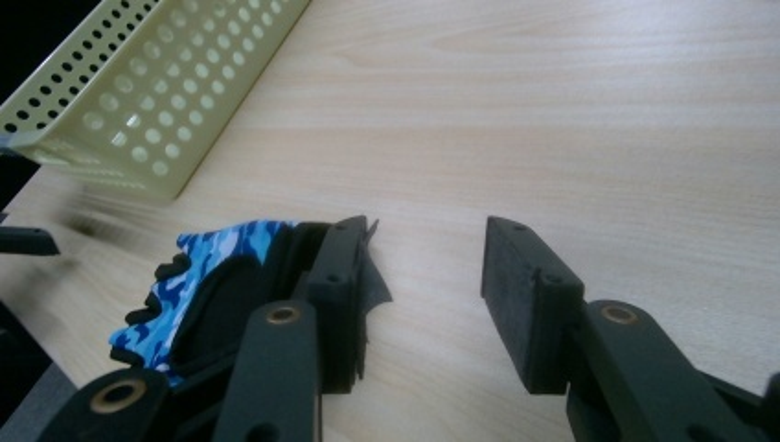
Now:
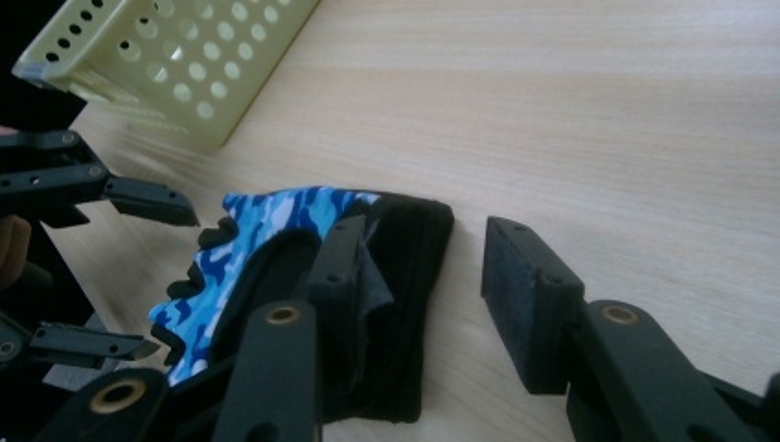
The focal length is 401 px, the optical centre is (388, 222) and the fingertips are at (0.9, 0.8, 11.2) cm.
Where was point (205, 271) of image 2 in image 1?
[161, 298]
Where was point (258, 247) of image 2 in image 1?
[208, 274]
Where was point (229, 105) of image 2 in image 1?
[181, 163]
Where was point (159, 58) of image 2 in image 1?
[119, 125]
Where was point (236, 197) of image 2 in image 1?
[188, 236]
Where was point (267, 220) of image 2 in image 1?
[215, 251]
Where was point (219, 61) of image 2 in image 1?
[173, 126]
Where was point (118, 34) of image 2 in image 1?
[85, 107]
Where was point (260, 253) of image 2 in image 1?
[209, 278]
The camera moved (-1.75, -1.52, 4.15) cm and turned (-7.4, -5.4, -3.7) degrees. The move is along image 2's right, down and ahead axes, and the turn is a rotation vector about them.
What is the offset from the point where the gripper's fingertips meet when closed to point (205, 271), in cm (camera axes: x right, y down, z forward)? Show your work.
In image 1: (161, 298)
Lens distortion: small
Without the rotation = (161, 298) rotated by (7.4, 5.4, 3.7) degrees = (209, 230)
Parallax in y = 230 - 271 = -41 px
Pixels from centre = 230 - 222 = 8 px
Depth = (focal length × move down - pixels from centre × move ahead) / parallax = (401 × (-1.52) - 8 × 4.15) / (-41) = (-609.52 - 33.2) / (-41) = -642.72 / (-41) = 15.7 cm
Right of the camera = (x - centre x) × depth / focal length = (205 - 388) × 15.7 / 401 = -7.2 cm
Down from the camera = (y - centre y) × depth / focal length = (271 - 222) × 15.7 / 401 = 1.9 cm
From the fingertips = (right, down, depth) - fingertips = (-7.2, 1.9, 15.7) - (0.9, 0.8, 11.2) = (-8.1, 1.1, 4.5) cm
Would closing now pinch that exact spot? no
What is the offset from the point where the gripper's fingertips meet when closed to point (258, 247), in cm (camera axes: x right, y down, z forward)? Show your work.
In image 1: (208, 274)
Lens distortion: small
Without the rotation = (208, 274) rotated by (7.4, 5.4, 3.7) degrees = (252, 211)
Parallax in y = 211 - 247 = -36 px
Pixels from centre = 211 - 222 = -11 px
Depth = (focal length × move down - pixels from centre × move ahead) / parallax = (401 × (-1.52) - (-11) × 4.15) / (-36) = (-609.52 - (-45.65)) / (-36) = -563.87 / (-36) = 15.7 cm
Right of the camera = (x - centre x) × depth / focal length = (258 - 388) × 15.7 / 401 = -5.1 cm
Down from the camera = (y - centre y) × depth / focal length = (247 - 222) × 15.7 / 401 = 1.0 cm
From the fingertips = (right, down, depth) - fingertips = (-5.1, 1.0, 15.7) - (0.9, 0.8, 11.2) = (-6.0, 0.2, 4.5) cm
Would closing now pinch that exact spot? no
